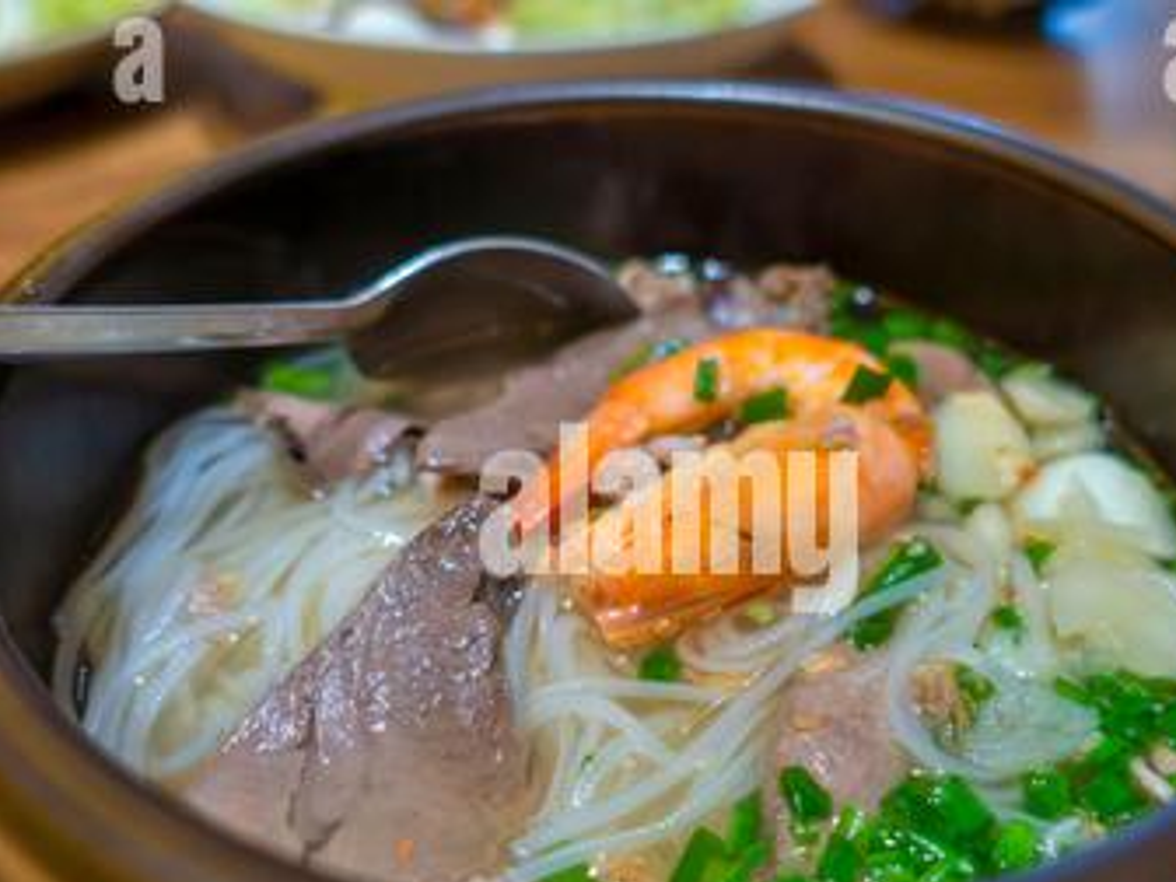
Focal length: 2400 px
Please tell me the depth of the green vegetable @ 887,579 as seen from the camera. (Unit: cm)
=> 27.0 cm
How far is the cooked shrimp @ 792,421 from me, looking through this camera? (Unit: cm)
=> 28.0 cm
